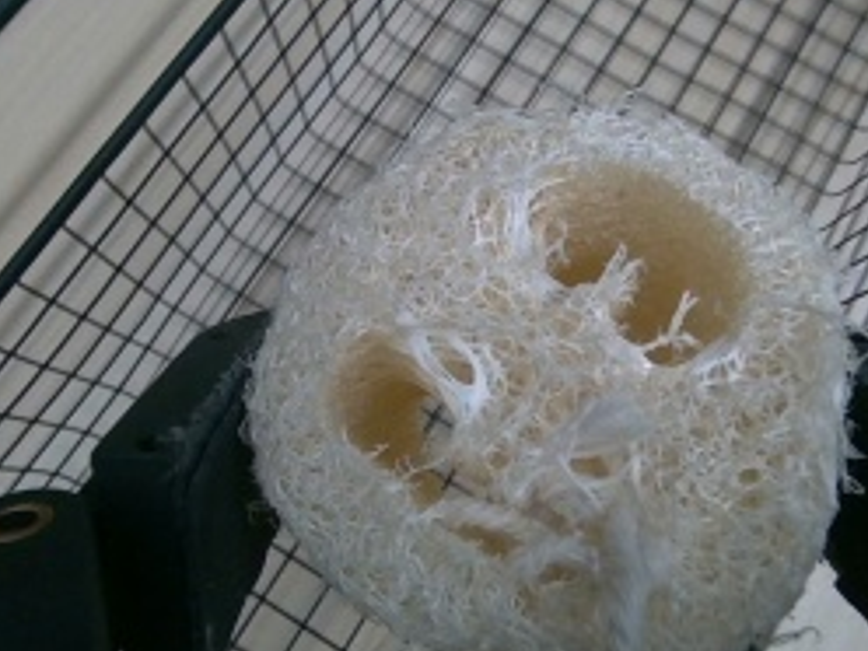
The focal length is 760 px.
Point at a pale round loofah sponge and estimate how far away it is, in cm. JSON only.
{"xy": [551, 365], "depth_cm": 7.1}
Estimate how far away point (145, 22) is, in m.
0.233
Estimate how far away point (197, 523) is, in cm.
7.0
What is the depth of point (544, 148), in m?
0.079
